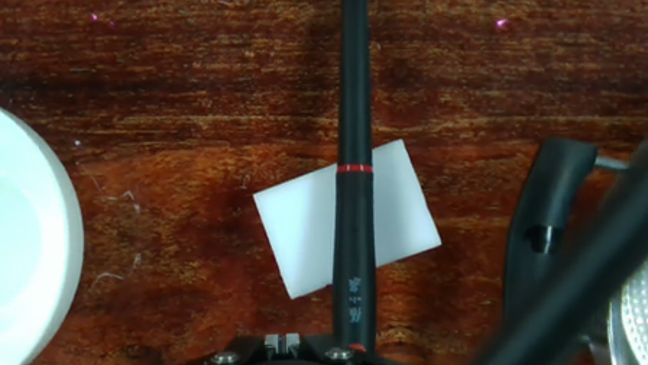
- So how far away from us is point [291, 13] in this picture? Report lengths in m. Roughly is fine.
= 0.44
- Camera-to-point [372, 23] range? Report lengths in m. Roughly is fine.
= 0.44
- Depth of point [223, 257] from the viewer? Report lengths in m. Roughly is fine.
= 0.43
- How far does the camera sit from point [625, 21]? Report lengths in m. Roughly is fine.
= 0.45
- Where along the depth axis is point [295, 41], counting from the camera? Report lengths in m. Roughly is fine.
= 0.44
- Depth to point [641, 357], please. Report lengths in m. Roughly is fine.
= 0.43
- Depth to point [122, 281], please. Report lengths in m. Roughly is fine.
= 0.43
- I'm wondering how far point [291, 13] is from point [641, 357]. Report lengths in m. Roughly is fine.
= 0.32
